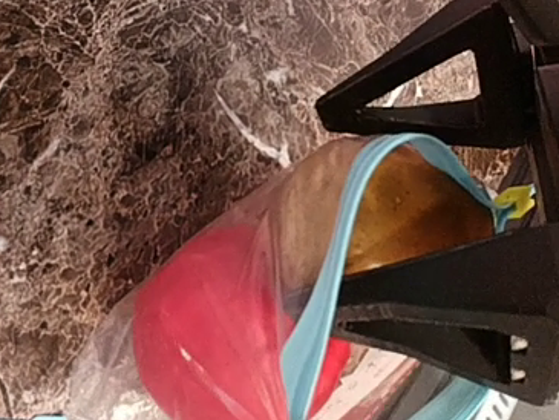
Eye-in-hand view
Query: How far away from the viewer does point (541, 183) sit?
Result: It's about 15.6 cm away.
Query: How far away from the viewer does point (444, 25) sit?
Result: It's about 15.2 cm away.
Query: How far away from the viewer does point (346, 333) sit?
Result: It's about 14.2 cm away.
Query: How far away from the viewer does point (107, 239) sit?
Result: It's about 20.8 cm away.
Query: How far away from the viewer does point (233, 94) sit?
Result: It's about 25.1 cm away.
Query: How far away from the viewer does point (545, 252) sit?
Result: It's about 9.6 cm away.
